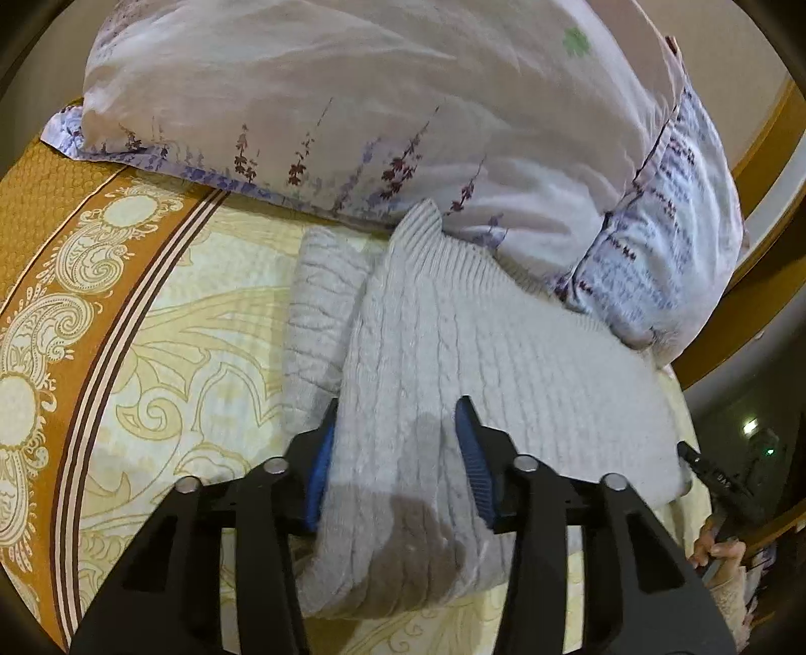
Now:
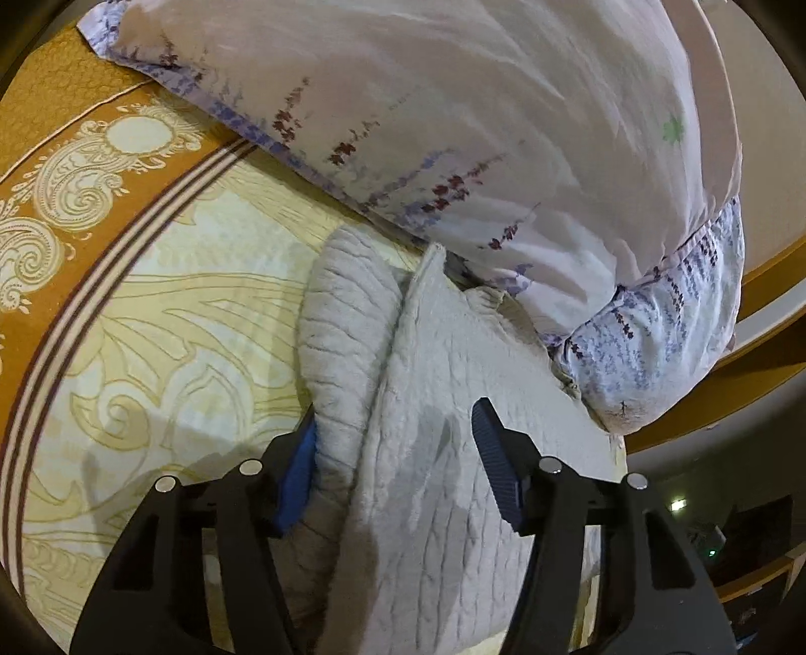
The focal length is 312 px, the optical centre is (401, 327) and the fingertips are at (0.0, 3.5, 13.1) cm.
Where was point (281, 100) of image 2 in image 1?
[233, 149]
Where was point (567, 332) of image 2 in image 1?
[568, 270]
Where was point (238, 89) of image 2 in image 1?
[198, 152]
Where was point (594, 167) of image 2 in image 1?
[511, 103]
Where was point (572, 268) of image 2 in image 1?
[542, 206]
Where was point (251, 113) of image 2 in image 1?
[215, 166]
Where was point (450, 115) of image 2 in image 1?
[366, 110]
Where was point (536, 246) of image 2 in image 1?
[497, 196]
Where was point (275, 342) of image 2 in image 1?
[273, 334]
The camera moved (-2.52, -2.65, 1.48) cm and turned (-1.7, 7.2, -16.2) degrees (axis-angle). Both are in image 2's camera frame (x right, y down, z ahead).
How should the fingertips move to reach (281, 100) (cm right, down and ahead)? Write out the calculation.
Same point in image 1: (233, 149)
Lens distortion: too large to triangulate
Depth ~ 11.7 cm
Right of the camera ~ -6.0 cm
Down from the camera ~ -11.4 cm
Offset = (right, down, depth) - fingertips = (-6.0, -11.4, 11.7) - (0.0, 3.5, 13.1) = (-6.0, -14.9, -1.4) cm
Would the fingertips close on that exact spot? no
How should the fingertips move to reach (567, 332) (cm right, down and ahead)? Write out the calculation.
Same point in image 1: (568, 270)
Lens distortion: large, but it has little effect on this depth
With the camera's turn undone = (568, 270) rotated by (1.7, -7.2, 16.2) degrees = (531, 305)
Shift in x = 531 - 567 = -36 px
Pixels from centre = 531 - 401 = 130 px
Depth = (focal length * move right - pixels from centre * move ahead) / shift = (312 * (-2.52) - 130 * 1.48) / (-36) = (-786.24 - 192.4) / (-36) = -978.64 / (-36) = 27.2 cm
Right of the camera ~ 16.2 cm
Down from the camera ~ 0.5 cm
Offset = (right, down, depth) - fingertips = (16.2, 0.5, 27.2) - (0.0, 3.5, 13.1) = (16.2, -3.0, 14.1) cm
Would the fingertips close on that exact spot? no
